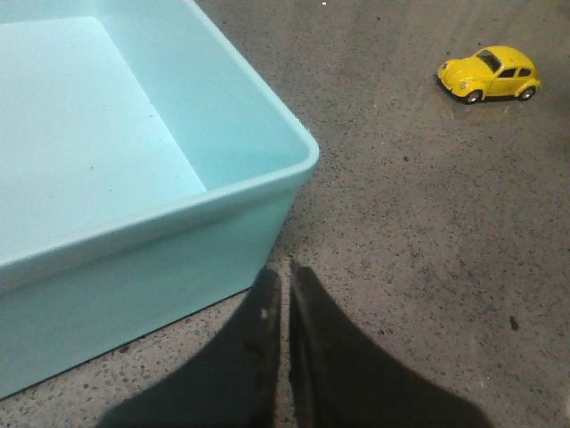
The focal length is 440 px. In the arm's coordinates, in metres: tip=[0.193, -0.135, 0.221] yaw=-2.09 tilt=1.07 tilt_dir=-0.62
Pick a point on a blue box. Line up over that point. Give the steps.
Blue box: at (155, 165)
Where the gripper would land: (226, 423)
Gap right in the image ≈ -0.061 m
Gap up in the image ≈ 0.148 m
Image right, in the arm's axes = (cos(yaw), sin(yaw)) = (cos(-2.09), sin(-2.09)) = (-0.496, -0.868)
Image up, in the arm's axes = (-sin(yaw), cos(yaw)) = (0.868, -0.496)
Move = gap right × image right + gap up × image up = -0.061 × (-0.496, -0.868) + 0.148 × (0.868, -0.496) = (0.159, -0.020) m
New position = tip + move = (0.193, -0.135) + (0.159, -0.020) = (0.352, -0.155) m
Length of the move = √(0.159² + (-0.020)²) = 0.160 m
Lined up already (within 0.02 m)? 0.160 ≥ 0.02, so no
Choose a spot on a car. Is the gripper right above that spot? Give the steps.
Car: at (497, 70)
Where the gripper would land: (226, 423)
Gap right in the image ≈ 0.219 m
Gap up in the image ≈ 0.310 m
Image right, in the arm's axes = (cos(yaw), sin(yaw)) = (cos(-2.09), sin(-2.09)) = (-0.496, -0.868)
Image up, in the arm's axes = (-sin(yaw), cos(yaw)) = (0.868, -0.496)
Move = gap right × image right + gap up × image up = 0.219 × (-0.496, -0.868) + 0.310 × (0.868, -0.496) = (0.160, -0.344) m
New position = tip + move = (0.193, -0.135) + (0.160, -0.344) = (0.353, -0.479) m
Length of the move = √(0.160² + (-0.344)²) = 0.379 m
Lined up (within 0.02 m)? 0.379 ≥ 0.02, so no
